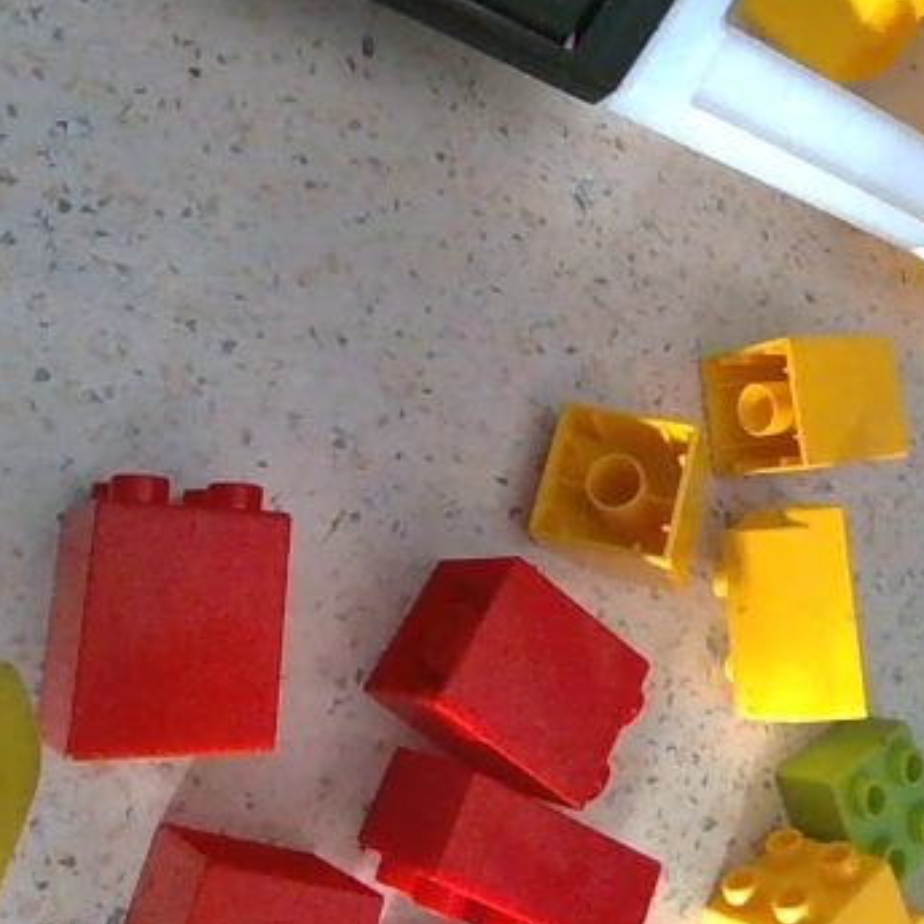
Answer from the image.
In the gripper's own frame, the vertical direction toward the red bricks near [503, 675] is down.
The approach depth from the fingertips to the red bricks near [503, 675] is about 0.07 metres.
